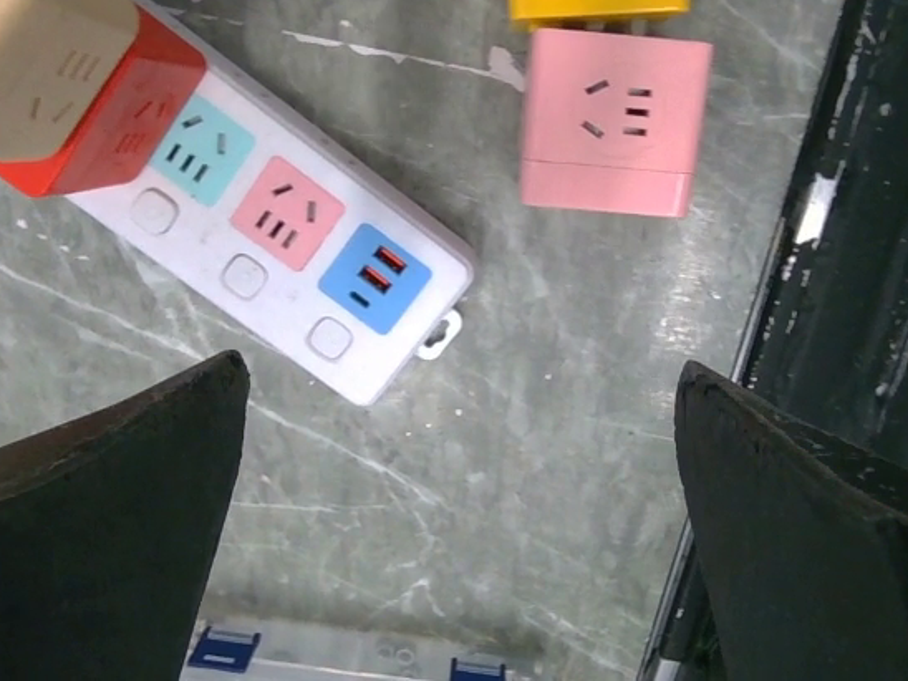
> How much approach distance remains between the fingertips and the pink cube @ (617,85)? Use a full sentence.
The approach-axis offset between the TCP and the pink cube @ (617,85) is 12.0 cm.
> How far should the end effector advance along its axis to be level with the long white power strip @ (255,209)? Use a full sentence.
Projected onto the approach axis, the distance from the fingertips to the long white power strip @ (255,209) comes to 11.7 cm.
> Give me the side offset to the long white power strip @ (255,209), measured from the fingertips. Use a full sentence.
Seen from the wrist camera, the long white power strip @ (255,209) is offset from the fingertips by 8.6 cm left.
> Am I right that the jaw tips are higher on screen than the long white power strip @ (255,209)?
No.
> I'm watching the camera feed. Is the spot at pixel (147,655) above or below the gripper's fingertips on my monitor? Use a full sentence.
In the photo, the spot at pixel (147,655) is below the gripper's fingertips.
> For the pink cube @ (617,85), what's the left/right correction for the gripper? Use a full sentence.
The left/right displacement of the pink cube @ (617,85) relative to the tool tip is 4.7 cm right.
